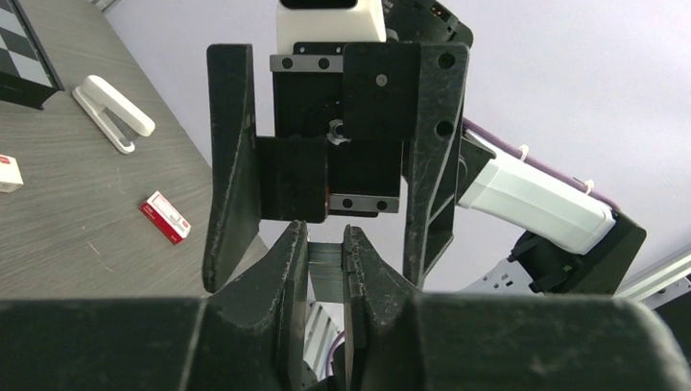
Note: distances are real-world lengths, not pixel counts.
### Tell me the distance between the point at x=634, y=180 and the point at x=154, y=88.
around 34.7 inches

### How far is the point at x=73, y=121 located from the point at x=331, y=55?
around 17.2 inches

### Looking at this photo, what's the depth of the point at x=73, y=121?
around 19.7 inches

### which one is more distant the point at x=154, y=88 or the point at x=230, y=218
the point at x=154, y=88

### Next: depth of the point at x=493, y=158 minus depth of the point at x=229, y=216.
around 6.1 inches

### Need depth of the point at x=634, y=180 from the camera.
around 28.9 inches

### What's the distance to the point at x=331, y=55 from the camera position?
around 8.5 inches

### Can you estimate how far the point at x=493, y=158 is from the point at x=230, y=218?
around 9.2 inches

